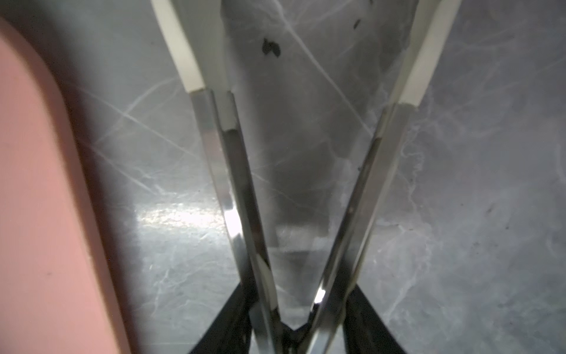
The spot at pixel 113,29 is 0 millimetres above the table.
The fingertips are 21 millimetres off the table.
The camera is 93 millimetres above the table.
